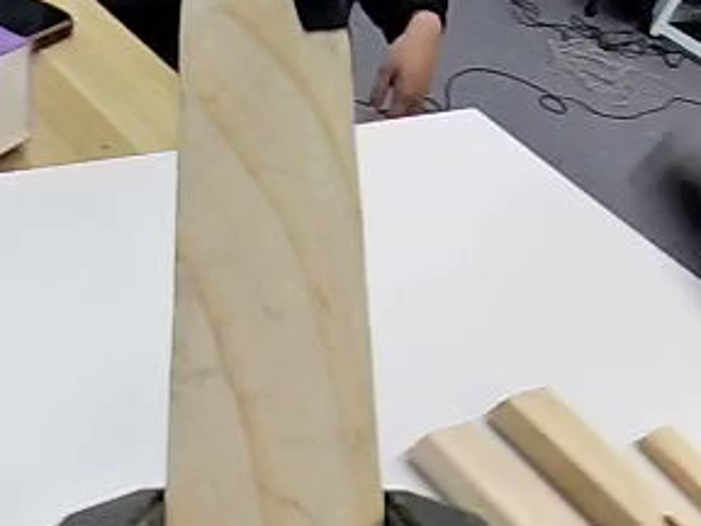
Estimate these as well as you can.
<question>Need the farther of the spot at (578,476) and the spot at (298,227) from the camera. Answer in JSON.</question>
<answer>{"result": "spot at (578,476)"}</answer>
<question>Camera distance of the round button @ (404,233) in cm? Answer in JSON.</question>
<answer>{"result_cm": null}</answer>
<question>Give the pixel coordinates of a short wooden bar. Answer in JSON.</question>
<answer>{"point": [273, 412]}</answer>
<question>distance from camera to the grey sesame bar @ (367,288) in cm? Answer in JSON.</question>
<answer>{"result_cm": null}</answer>
